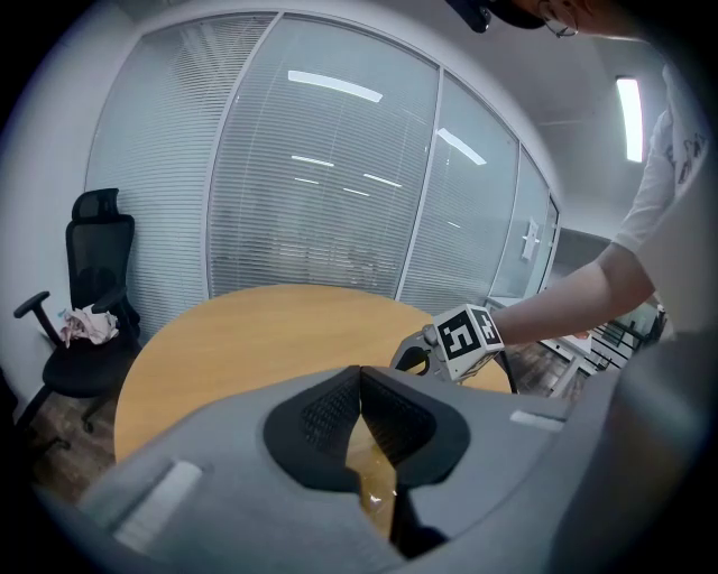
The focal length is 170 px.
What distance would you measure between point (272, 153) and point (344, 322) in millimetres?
821

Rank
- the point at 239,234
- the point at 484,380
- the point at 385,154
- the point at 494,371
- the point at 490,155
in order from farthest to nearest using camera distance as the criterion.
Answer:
1. the point at 490,155
2. the point at 385,154
3. the point at 239,234
4. the point at 494,371
5. the point at 484,380

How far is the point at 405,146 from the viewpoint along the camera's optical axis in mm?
781

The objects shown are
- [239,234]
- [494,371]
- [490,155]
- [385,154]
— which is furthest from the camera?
[490,155]

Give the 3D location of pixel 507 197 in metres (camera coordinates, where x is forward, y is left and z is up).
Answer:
(1.158, -1.359, 0.782)

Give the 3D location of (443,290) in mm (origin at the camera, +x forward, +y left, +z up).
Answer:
(1208, -640, -62)

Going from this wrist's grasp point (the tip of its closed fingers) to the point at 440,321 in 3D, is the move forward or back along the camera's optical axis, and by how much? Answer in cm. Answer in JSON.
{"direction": "forward", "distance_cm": 12.0}

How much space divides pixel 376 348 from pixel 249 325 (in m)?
0.359

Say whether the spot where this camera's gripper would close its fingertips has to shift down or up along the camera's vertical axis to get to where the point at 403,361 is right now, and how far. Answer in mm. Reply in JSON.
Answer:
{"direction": "down", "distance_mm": 93}

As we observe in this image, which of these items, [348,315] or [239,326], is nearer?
[239,326]

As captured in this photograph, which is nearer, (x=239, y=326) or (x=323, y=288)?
(x=239, y=326)

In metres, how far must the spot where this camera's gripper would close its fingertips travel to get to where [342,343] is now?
0.349

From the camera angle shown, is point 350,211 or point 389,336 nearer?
point 389,336

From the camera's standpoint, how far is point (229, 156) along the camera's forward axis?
0.556 metres

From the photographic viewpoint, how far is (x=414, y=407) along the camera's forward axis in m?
0.061

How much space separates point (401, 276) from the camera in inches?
40.75

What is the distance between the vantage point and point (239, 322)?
417 millimetres

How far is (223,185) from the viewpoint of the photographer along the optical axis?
597 mm

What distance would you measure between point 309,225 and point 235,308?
0.506 metres

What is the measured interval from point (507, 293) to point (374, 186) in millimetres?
1969

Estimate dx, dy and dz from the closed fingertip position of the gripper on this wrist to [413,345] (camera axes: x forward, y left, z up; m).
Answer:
(0.169, -0.087, -0.058)

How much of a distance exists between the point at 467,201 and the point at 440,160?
0.357 metres

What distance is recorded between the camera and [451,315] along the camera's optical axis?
214 millimetres

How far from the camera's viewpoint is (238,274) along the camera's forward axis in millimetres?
750

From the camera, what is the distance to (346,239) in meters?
0.865

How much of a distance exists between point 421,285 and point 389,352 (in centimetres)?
77.6

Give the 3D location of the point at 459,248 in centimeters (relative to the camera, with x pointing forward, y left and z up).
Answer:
(112.8, -73.5, 25.4)
